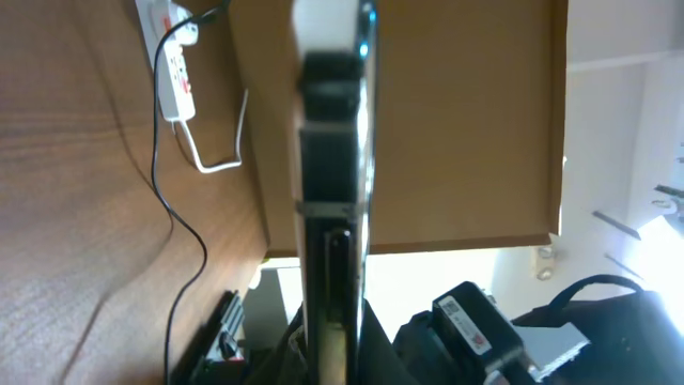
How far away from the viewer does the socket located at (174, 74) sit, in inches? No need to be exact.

19 in

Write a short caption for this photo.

Power strip and cables on a wooden surface

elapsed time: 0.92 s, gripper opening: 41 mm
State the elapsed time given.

The elapsed time is 0.92 s.

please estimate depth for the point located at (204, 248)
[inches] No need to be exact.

23 in

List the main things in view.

Power strip, black cable, white cable, wooden surface, brown panel, black equipment

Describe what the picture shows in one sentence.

A tilted close-up view shows a brown wooden surface with a white power strip and cables, a dark shiny vertical object in the middle, and black equipment near the bottom right.

